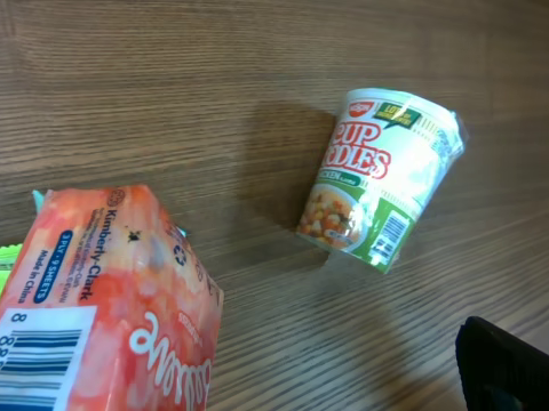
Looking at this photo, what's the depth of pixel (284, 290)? 28.3 centimetres
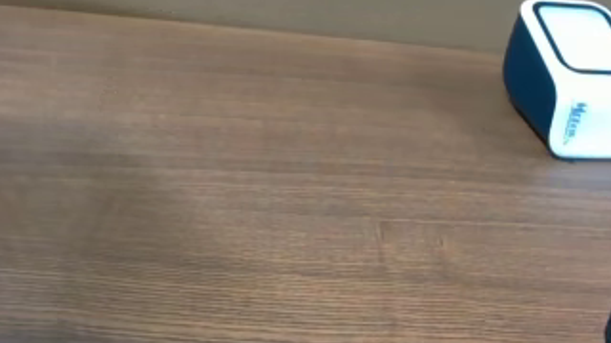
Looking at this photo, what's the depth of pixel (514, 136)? 49.4 centimetres
